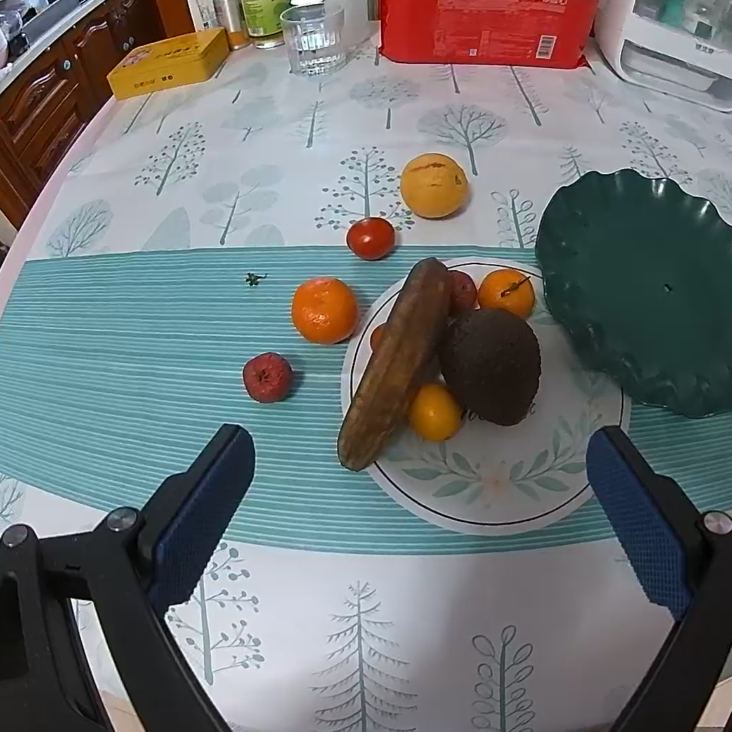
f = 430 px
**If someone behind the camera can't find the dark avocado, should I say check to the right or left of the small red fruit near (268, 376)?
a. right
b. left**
a

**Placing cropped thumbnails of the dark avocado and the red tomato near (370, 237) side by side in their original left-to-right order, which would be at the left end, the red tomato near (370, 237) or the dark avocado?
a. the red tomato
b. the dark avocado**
a

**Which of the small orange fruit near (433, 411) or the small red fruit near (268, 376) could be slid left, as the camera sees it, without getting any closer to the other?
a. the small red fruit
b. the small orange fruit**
a

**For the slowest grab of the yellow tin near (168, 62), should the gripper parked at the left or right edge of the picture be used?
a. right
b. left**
a

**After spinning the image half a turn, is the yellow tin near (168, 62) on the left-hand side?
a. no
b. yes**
a

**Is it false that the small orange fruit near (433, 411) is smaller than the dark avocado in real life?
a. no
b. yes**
a

